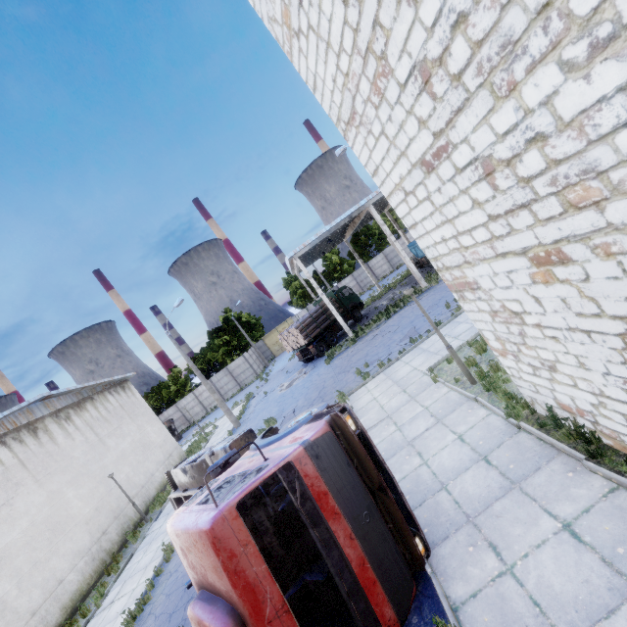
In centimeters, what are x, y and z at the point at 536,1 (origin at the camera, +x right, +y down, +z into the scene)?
(162, -227, 228)

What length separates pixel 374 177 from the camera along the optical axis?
6266 millimetres

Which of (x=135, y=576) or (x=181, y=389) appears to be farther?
(x=181, y=389)

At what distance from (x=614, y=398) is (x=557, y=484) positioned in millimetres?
1804

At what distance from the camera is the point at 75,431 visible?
17875mm

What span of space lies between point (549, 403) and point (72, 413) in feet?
74.9

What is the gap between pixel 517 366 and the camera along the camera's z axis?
6.07m

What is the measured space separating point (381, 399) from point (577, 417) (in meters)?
7.05

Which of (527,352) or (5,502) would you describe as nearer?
(527,352)

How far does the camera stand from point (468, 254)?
509cm

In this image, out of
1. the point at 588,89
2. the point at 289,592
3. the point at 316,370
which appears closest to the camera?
the point at 588,89

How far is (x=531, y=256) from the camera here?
3916 millimetres

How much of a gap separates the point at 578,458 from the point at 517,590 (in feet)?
7.45

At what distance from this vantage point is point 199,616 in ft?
13.6

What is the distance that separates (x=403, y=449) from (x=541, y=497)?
3.67 m

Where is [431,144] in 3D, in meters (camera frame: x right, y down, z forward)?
(1.59, -2.27, 4.21)

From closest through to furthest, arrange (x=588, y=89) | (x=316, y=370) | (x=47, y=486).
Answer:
(x=588, y=89) → (x=47, y=486) → (x=316, y=370)

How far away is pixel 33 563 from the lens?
12453mm

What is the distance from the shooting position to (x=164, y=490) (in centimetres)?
2084

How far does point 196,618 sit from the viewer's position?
4.17m

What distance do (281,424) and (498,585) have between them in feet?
45.1

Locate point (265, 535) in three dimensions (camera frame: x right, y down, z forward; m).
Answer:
(-0.89, 4.06, 5.74)
